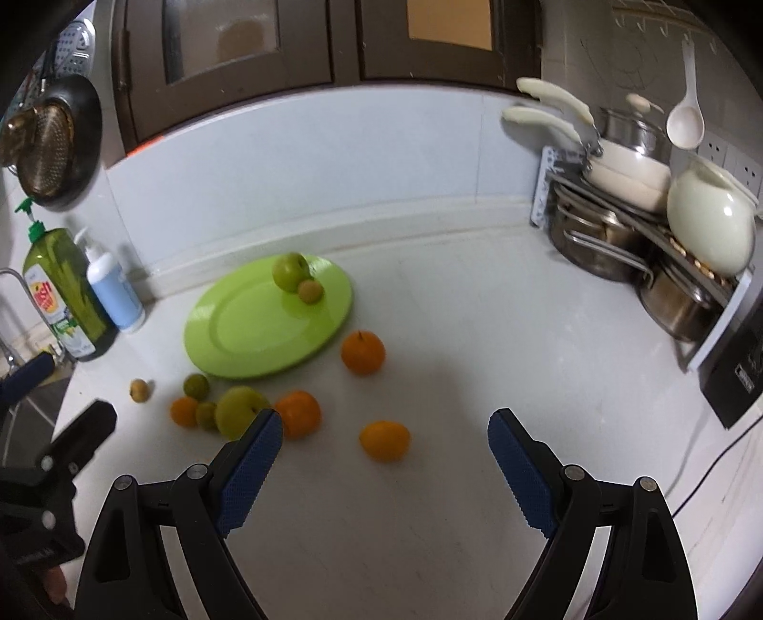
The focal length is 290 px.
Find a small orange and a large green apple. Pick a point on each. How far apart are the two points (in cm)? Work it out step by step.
Small orange: pixel (298, 408), depth ≈ 21.8 cm
Large green apple: pixel (290, 270), depth ≈ 34.6 cm
Offset in the image plane ≈ 14.3 cm
Depth offset = 34.6 - 21.8 = 12.8 cm
Distance = sqrt(offset in the image plane^2 + depth offset^2) = sqrt(14.3^2 + 12.8^2) = 19.2 cm
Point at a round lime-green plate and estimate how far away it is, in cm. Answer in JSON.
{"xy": [247, 328], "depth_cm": 33.1}
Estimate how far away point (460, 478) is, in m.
0.21
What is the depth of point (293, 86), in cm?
31.6
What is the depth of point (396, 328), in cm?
32.6
